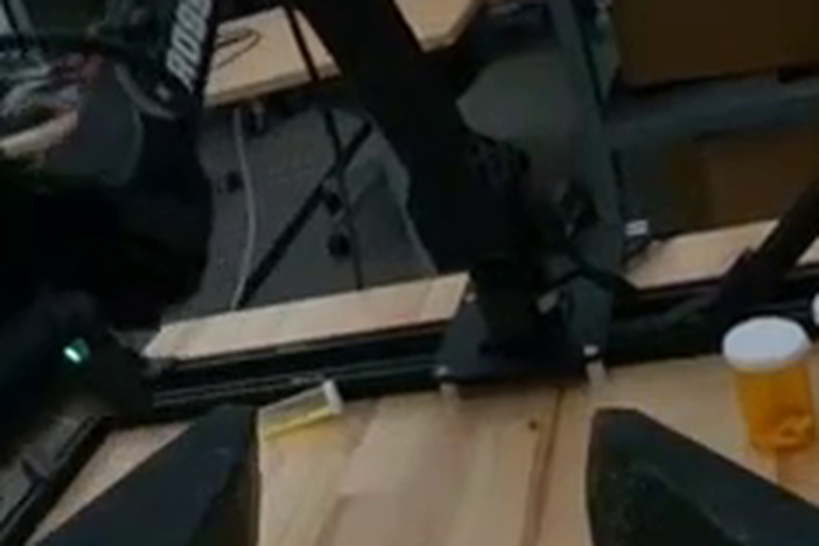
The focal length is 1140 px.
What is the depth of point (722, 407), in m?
0.71
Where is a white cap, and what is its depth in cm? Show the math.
Location: (768, 344)
Endpoints: (722, 346), (810, 346)
Size in the image = 810 - 722 = 88 px
Real size: about 4.7 cm
Distance = focal length * real size / size in the image = 1140 * 4.7 / 88 = 60.9 cm
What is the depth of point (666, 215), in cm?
246.5
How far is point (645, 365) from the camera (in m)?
0.78
